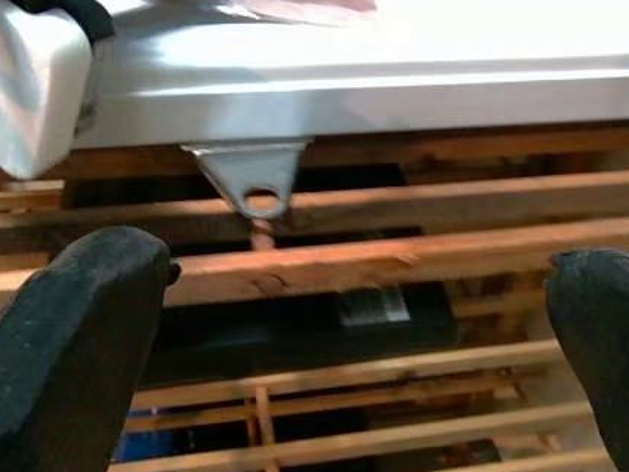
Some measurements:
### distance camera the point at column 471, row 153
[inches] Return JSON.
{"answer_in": 9.7}

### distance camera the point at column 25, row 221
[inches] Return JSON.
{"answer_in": 7.4}

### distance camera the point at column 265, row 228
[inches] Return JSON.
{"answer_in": 8.2}

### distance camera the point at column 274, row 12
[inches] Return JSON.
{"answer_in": 8.8}

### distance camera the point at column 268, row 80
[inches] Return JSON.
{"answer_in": 8.2}

